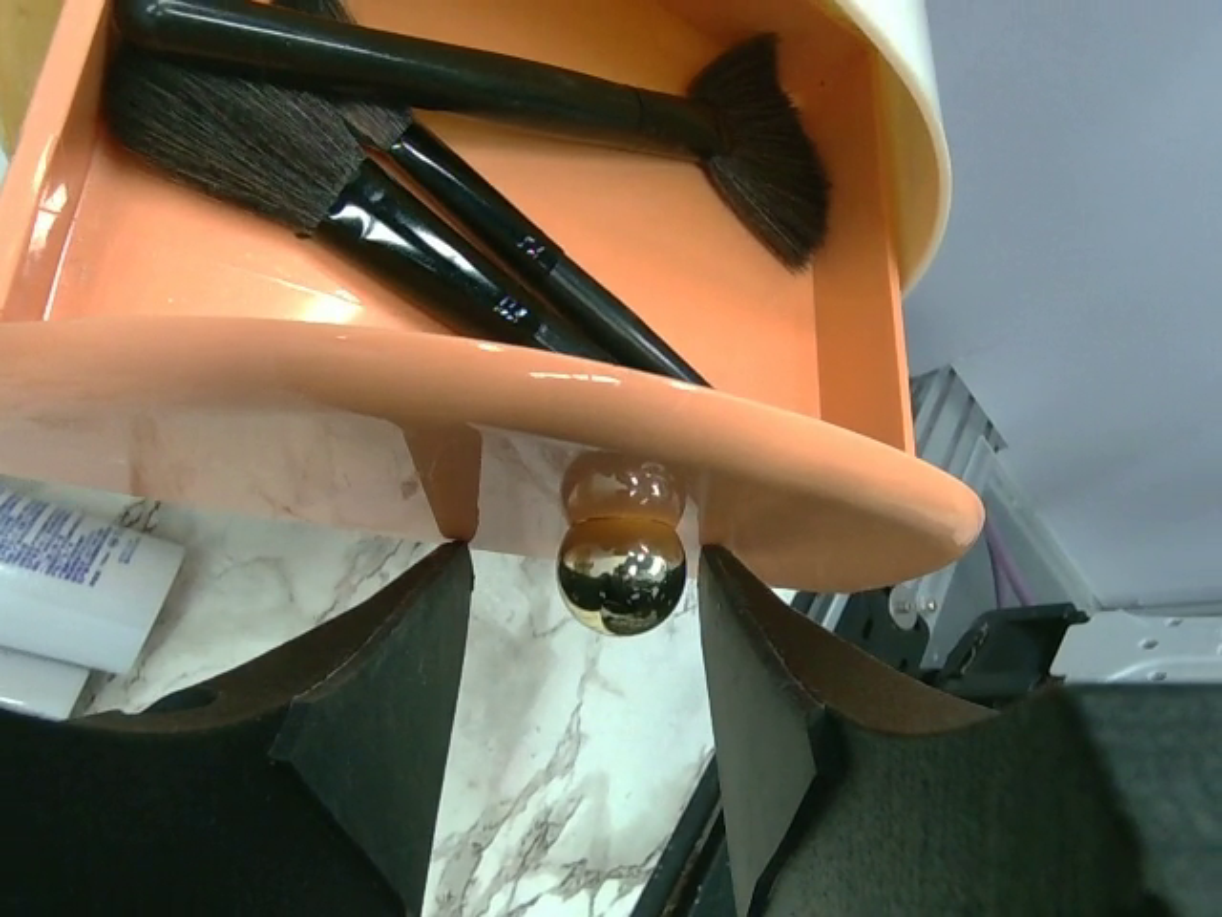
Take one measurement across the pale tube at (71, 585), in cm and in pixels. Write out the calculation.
Real size ≈ 4.5 cm
Edges: (49, 657), (94, 514)
Size in the image = √((94 - 49)² + (657 - 514)²) = 150 px
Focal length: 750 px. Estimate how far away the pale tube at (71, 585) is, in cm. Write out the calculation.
Distance from the camera = focal length × real size / size in the image = 750 × 4.5 / 150 = 22.5 cm
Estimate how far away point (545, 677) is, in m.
0.348
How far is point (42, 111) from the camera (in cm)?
10.9
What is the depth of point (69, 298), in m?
0.128
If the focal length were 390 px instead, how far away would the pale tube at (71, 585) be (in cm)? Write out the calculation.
Distance from the camera = focal length × real size / size in the image = 390 × 4.5 / 150 = 11.7 cm
